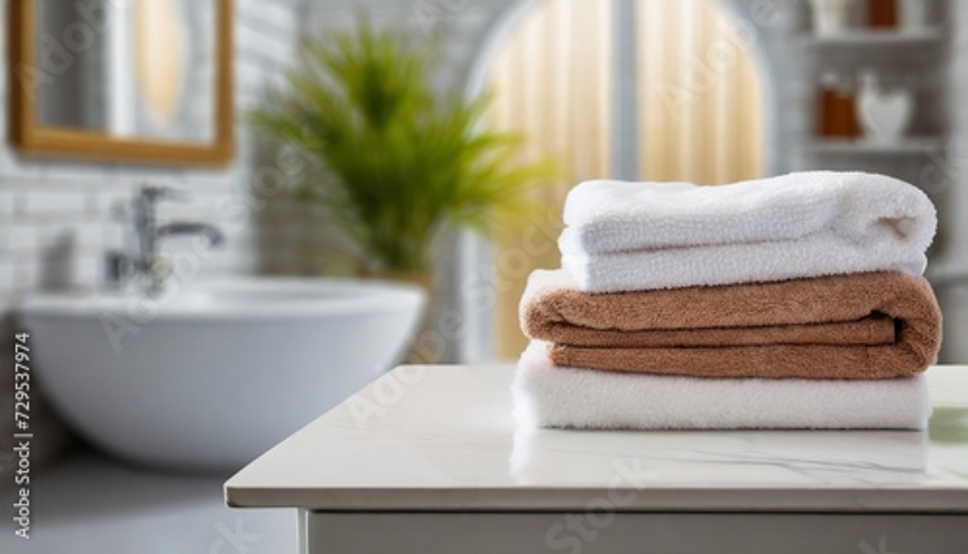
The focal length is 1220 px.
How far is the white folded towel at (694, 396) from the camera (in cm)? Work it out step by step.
Opposite edges: (515, 383), (928, 420)
Real span ≈ 27.7 cm
Span in pixels = √((928 - 515)² + (420 - 383)²) = 415 px
Depth = focal length · real span / span in pixels = 1220 · 27.7 / 415 = 81.4 cm
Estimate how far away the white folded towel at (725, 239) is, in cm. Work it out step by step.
Opposite edges: (559, 239), (936, 222)
Real span ≈ 25.2 cm
Span in pixels = √((936 - 559)² + (239 - 222)²) = 377 px
Depth = focal length · real span / span in pixels = 1220 · 25.2 / 377 = 81.5 cm
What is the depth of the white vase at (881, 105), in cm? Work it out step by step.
Opposite edges: (875, 73), (875, 144)
Real span ≈ 22.0 cm
Span in pixels = 144 - 73 = 71 px
Depth = focal length · real span / span in pixels = 1220 · 22.0 / 71 = 378.0 cm
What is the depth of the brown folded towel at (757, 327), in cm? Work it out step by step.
Opposite edges: (520, 324), (943, 327)
Real span ≈ 28.2 cm
Span in pixels = √((943 - 520)² + (327 - 324)²) = 423 px
Depth = focal length · real span / span in pixels = 1220 · 28.2 / 423 = 81.3 cm
